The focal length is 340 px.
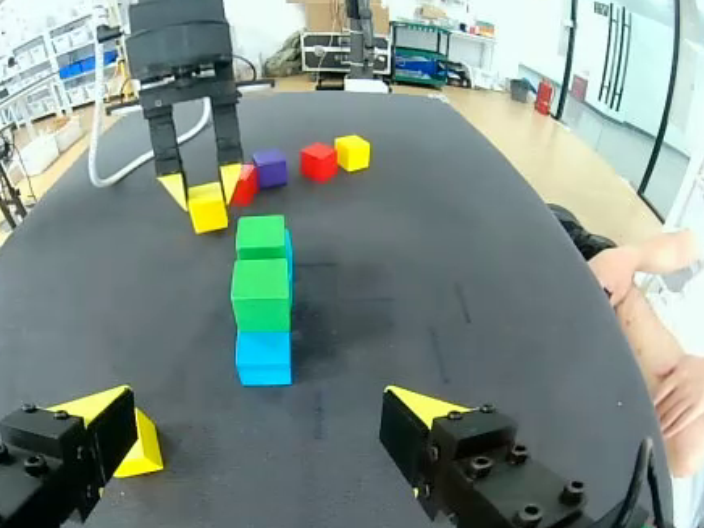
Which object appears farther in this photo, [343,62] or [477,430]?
[343,62]

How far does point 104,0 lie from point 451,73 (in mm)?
4172

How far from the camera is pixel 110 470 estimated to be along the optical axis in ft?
0.209

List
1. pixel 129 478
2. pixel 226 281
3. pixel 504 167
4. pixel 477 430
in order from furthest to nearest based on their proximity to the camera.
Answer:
pixel 504 167 → pixel 226 281 → pixel 129 478 → pixel 477 430

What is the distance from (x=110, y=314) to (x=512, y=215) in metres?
0.405

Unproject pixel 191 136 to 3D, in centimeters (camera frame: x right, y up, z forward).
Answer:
(-23.1, 19.6, 44.5)

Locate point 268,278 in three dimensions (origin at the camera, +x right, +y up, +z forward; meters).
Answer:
(-0.044, -0.008, 0.177)

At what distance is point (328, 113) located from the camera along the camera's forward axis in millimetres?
528

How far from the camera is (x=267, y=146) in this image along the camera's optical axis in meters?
0.425

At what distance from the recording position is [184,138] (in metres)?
0.438

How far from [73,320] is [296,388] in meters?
0.188

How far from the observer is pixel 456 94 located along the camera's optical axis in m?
3.471

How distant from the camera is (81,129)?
2.466 m

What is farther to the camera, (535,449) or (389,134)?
(389,134)

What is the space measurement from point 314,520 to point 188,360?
12.9 cm

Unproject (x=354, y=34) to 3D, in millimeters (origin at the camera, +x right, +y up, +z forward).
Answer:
(121, 1710, 2159)

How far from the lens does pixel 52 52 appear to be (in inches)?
93.77

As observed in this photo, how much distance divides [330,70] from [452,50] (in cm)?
173.2

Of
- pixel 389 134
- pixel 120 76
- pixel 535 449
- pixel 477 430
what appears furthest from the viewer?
pixel 120 76

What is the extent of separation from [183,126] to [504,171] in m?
0.496

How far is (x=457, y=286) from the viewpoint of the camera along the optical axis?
0.269 m

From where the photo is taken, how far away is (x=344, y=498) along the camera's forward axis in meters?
0.149

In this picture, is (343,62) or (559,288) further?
(343,62)
